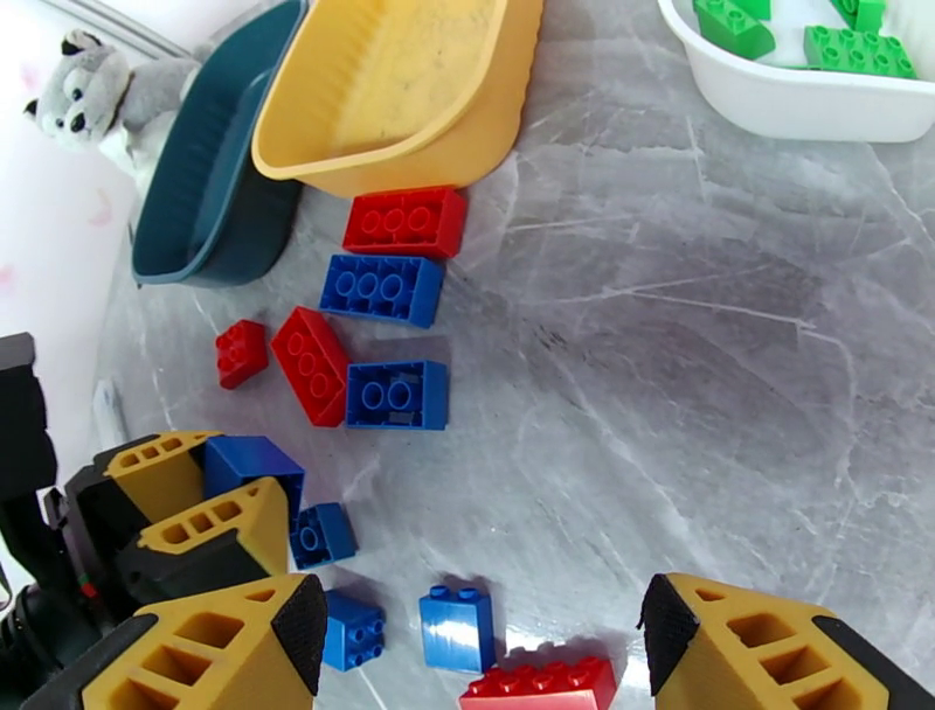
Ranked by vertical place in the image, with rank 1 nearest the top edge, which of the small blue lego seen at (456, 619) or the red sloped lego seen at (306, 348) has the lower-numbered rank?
the red sloped lego
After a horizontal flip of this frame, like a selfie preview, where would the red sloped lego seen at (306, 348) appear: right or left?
right
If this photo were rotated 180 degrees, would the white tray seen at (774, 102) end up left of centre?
yes
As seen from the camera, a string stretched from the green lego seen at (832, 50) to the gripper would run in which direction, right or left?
left
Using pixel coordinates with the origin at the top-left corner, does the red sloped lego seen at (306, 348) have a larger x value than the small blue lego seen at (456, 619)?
no
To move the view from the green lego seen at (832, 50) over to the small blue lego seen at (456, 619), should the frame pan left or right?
left
